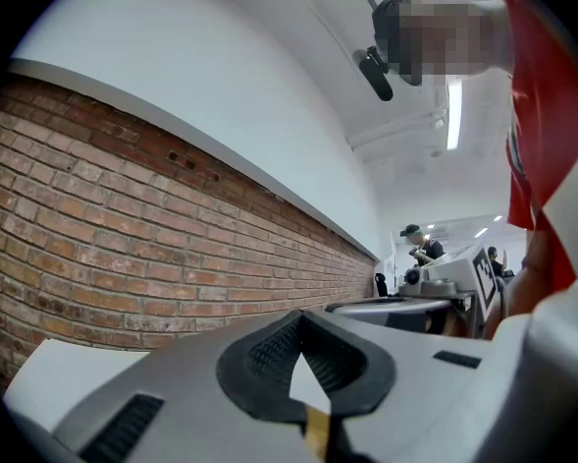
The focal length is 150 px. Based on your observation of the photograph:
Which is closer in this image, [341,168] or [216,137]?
[216,137]

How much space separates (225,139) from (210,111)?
13.1cm

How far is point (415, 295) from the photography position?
12.7cm

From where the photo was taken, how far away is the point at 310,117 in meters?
1.08

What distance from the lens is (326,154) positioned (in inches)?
46.59

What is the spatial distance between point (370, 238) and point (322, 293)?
1380 mm

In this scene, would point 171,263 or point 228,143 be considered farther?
point 228,143

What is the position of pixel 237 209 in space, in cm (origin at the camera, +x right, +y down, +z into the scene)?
(-23.6, -10.1, 67.3)

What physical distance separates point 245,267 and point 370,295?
252.4cm

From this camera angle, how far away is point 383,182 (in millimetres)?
3070

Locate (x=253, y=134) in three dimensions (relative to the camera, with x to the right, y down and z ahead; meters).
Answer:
(-0.164, -0.441, 0.607)

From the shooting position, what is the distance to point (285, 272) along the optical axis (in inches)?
33.07

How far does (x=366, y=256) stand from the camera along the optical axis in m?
2.25

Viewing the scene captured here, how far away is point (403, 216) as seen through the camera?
2.66 metres

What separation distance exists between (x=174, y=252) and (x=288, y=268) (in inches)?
23.28

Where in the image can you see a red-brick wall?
(131, 242)

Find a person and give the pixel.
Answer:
[417,243]

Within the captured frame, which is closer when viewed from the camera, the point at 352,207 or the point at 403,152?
the point at 352,207

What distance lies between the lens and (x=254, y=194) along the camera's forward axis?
0.75 m
